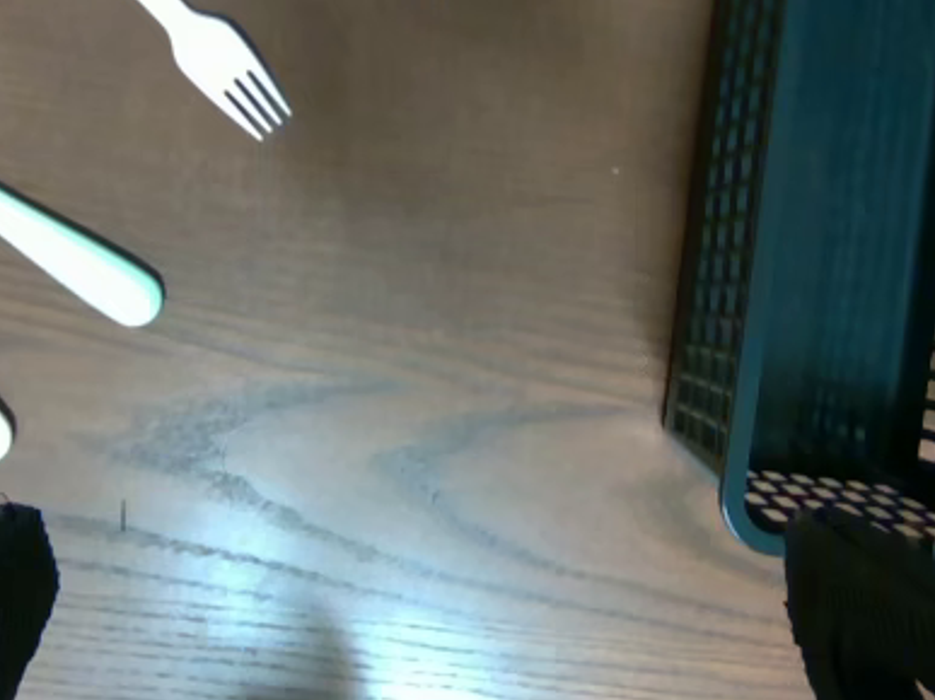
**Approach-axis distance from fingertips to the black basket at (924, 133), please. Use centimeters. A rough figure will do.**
~26 cm

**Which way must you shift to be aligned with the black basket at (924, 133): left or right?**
right

